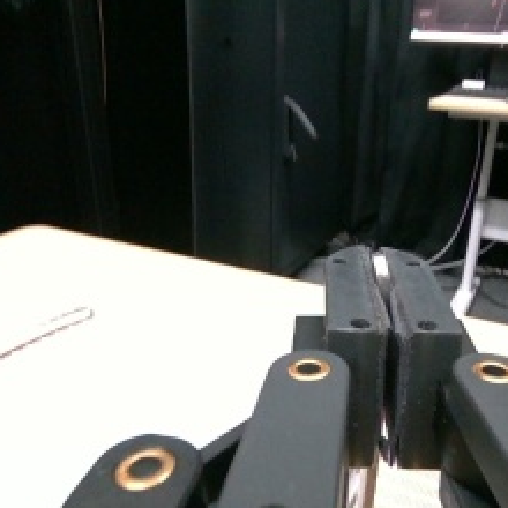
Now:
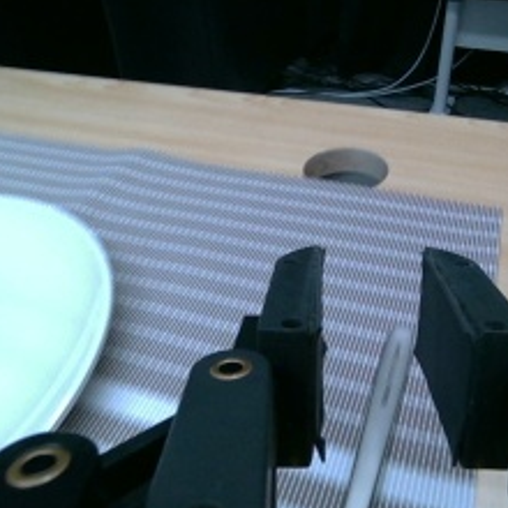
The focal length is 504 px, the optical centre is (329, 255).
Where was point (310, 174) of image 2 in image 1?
hidden
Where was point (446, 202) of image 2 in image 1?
hidden
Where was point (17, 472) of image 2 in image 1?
on the gripper
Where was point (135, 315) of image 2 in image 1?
hidden
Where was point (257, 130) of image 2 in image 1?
hidden
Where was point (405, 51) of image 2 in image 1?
[437, 235]
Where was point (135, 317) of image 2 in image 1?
hidden
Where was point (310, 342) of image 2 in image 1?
on the gripper
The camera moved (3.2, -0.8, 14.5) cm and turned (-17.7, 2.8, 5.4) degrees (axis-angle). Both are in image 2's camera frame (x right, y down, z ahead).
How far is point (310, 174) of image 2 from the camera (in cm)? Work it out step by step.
Match in image 1: hidden, so can't triangulate
Depth by eye ≈ 29.5 cm
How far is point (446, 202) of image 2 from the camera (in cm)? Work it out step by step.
Match in image 1: hidden, so can't triangulate
Depth by eye ≈ 26.9 cm
